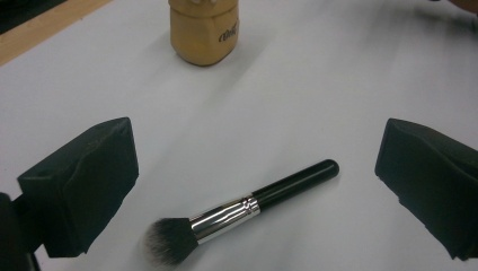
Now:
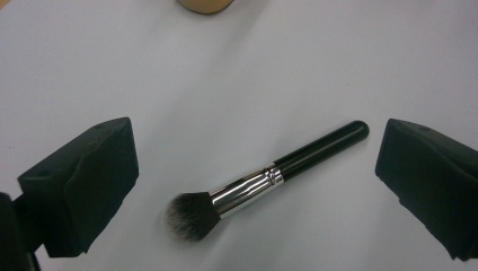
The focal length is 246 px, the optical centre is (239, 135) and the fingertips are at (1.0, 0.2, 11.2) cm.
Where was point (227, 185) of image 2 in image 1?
[206, 212]
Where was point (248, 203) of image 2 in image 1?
[226, 230]
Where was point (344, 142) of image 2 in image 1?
[316, 178]
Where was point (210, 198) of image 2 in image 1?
[189, 223]
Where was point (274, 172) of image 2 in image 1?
[251, 201]
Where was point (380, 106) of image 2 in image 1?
[350, 148]
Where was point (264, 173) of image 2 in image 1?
[242, 202]
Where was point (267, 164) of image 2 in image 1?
[246, 194]
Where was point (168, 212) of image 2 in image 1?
[148, 234]
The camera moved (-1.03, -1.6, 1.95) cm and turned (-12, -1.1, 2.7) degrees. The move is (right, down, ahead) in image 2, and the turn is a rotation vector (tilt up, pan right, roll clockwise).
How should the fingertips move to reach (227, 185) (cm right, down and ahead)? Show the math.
In image 1: (206, 212)
Lens distortion: small
Corrected for the turn = (206, 212) rotated by (12, 1.1, -2.7) degrees = (214, 159)
Parallax in y = 159 − 185 = -26 px
Pixels from centre = 159 − 135 = 24 px
Depth = (focal length × move down − pixels from centre × move ahead) ÷ parallax = (246 × (-1.6) − 24 × 1.95) ÷ (-26) = (-393.6 − 46.8) ÷ (-26) = -440.4 ÷ (-26) = 16.9 cm
Right of the camera = (x − centre x) × depth ÷ focal length = (227 − 239) × 16.9 ÷ 246 = -0.8 cm
Down from the camera = (y − centre y) × depth ÷ focal length = (185 − 135) × 16.9 ÷ 246 = 3.4 cm
Offset = (right, down, depth) − fingertips = (-0.8, 3.4, 16.9) − (1.0, 0.2, 11.2) = (-1.8, 3.2, 5.7) cm
Between the fingers? no
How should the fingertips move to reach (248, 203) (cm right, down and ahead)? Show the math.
In image 1: (226, 230)
Lens distortion: small
Corrected for the turn = (226, 230) rotated by (12, 1.1, -2.7) degrees = (234, 175)
Parallax in y = 175 − 203 = -28 px
Pixels from centre = 175 − 135 = 40 px
Depth = (focal length × move down − pixels from centre × move ahead) ÷ parallax = (246 × (-1.6) − 40 × 1.95) ÷ (-28) = (-393.6 − 78) ÷ (-28) = -471.6 ÷ (-28) = 16.8 cm
Right of the camera = (x − centre x) × depth ÷ focal length = (248 − 239) × 16.8 ÷ 246 = 0.6 cm
Down from the camera = (y − centre y) × depth ÷ focal length = (203 − 135) × 16.8 ÷ 246 = 4.6 cm
Offset = (right, down, depth) − fingertips = (0.6, 4.6, 16.8) − (1.0, 0.2, 11.2) = (-0.4, 4.4, 5.6) cm
Between the fingers? no
